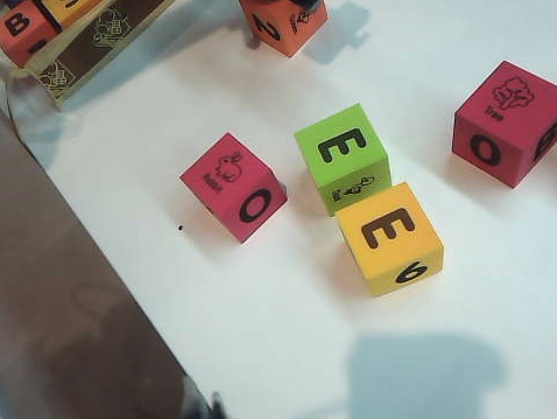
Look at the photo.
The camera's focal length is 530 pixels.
The red block at (509, 121) is the target; the vertical direction the orange block at (279, 22) needs to travel in the image is down.
Moving the orange block at (279, 22) over to the red block at (509, 121) requires a horizontal shift in the frame to the right.
Compared with the lime-green block at (346, 158), the red block at (509, 121) sits to the right in the photo.
Horizontally, the gripper falls on this side of the yellow cube at (393, 239) in the photo: left
